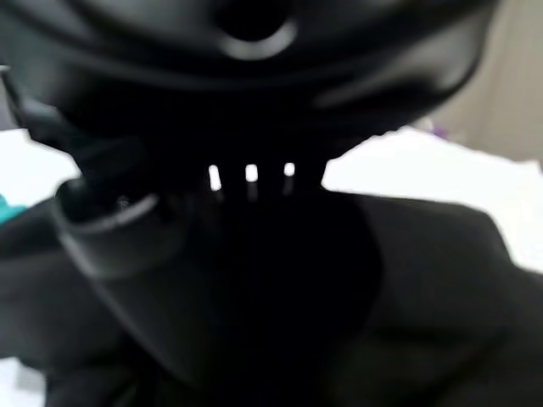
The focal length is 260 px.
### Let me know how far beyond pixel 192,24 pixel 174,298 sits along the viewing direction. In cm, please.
2.3 cm.

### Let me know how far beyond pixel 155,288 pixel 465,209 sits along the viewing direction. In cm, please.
2.2 cm.

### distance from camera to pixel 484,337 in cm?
6.8 cm.

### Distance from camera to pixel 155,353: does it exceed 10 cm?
Nope.

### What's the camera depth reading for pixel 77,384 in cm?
7.5 cm.

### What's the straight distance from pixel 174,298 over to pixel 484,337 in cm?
8.2 cm.

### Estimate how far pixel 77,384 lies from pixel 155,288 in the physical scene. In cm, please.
4.2 cm.

